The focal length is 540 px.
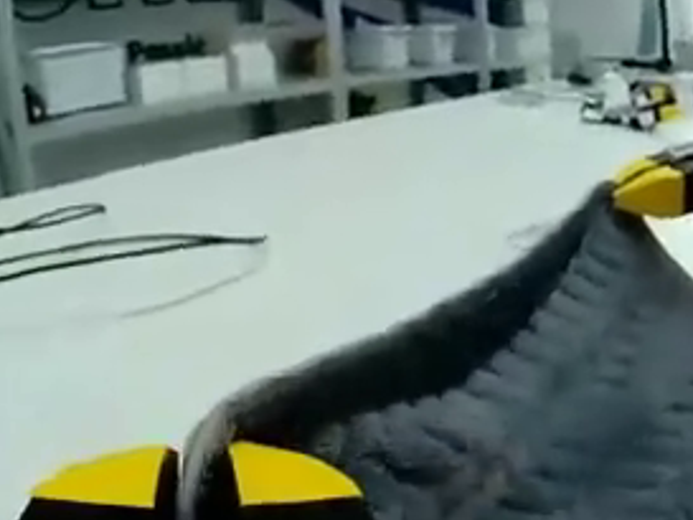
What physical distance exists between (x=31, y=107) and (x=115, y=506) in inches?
85.52

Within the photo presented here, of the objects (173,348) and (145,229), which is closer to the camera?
(173,348)

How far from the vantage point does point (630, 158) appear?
2.527ft

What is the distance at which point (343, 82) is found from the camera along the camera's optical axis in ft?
8.05

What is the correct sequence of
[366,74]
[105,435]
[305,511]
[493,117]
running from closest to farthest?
[305,511]
[105,435]
[493,117]
[366,74]

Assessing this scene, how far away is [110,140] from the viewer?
7.488ft

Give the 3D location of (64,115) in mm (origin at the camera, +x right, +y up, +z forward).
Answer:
(-1080, 564, 1829)

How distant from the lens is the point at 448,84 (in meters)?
3.93

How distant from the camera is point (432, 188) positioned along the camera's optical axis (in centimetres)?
63.7

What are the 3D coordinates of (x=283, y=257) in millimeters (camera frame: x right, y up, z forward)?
(-54, 2, 459)

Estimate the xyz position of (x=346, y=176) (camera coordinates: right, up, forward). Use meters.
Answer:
(0.001, 0.107, 0.695)

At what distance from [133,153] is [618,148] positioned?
2.18m

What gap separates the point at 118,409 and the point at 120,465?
192mm

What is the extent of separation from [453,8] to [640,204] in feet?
14.06

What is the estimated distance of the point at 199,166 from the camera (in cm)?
76.9

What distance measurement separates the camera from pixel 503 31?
12.728 ft

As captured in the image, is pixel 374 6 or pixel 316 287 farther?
pixel 374 6

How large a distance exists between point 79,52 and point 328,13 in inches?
45.27

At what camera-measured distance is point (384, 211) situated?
563 mm

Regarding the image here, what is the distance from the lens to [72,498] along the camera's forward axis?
80mm

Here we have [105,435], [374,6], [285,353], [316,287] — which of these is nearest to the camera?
[105,435]

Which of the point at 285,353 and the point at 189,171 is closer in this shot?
the point at 285,353

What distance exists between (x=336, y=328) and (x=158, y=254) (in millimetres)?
201
